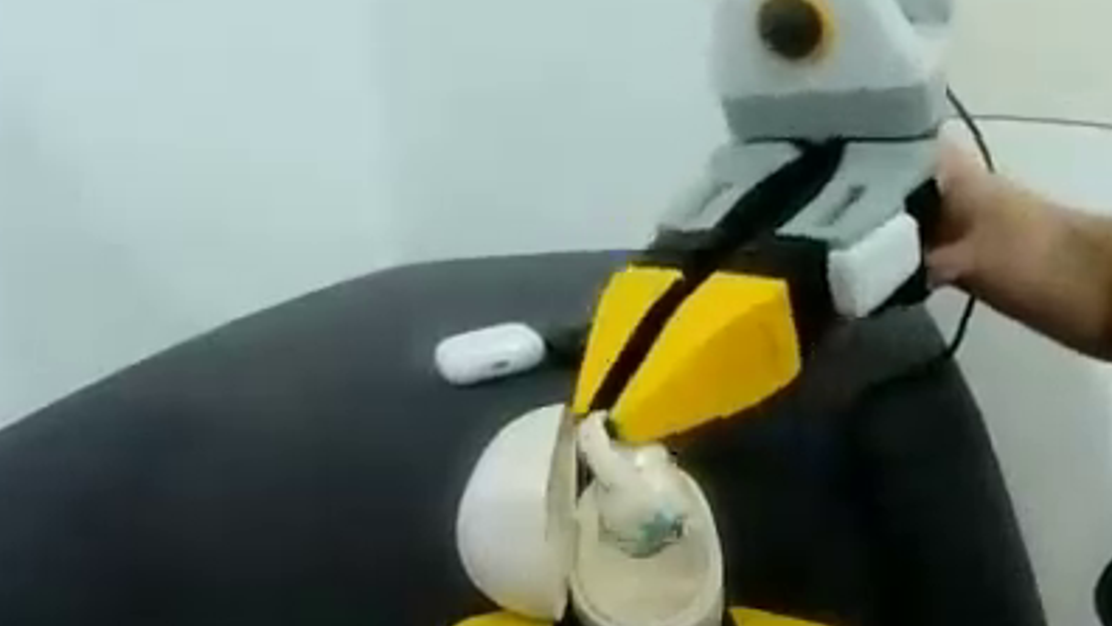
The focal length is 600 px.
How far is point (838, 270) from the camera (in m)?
0.142
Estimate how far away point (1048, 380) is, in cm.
59.4
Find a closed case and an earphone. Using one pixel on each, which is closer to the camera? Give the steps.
Closed case: pixel (487, 355), depth: about 30.1 cm
Earphone: pixel (638, 495), depth: about 10.3 cm
Compare the depths: 10.3 < 30.1
Answer: earphone
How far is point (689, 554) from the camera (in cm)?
10.1
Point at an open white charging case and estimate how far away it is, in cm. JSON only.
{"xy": [591, 557], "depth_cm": 9.9}
